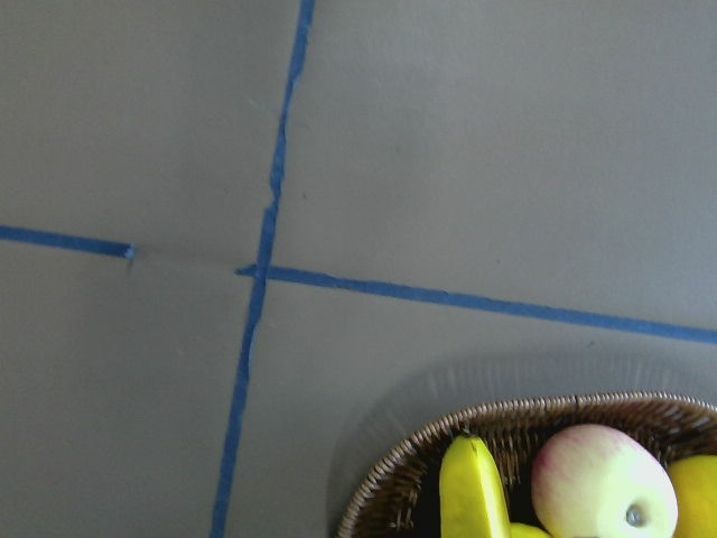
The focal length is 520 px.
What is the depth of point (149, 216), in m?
0.359
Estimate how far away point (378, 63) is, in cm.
36.9
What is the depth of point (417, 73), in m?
0.371
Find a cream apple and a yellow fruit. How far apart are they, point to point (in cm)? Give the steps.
Cream apple: at (598, 487), depth ≈ 29.9 cm
Yellow fruit: at (474, 512), depth ≈ 29.9 cm
Difference in the image plane ≈ 7.3 cm
Depth difference = 29.9 - 29.9 = 0.0 cm
Distance = √(difference in the image plane² + depth difference²) = √(7.3² + 0.0²) = 7.3 cm
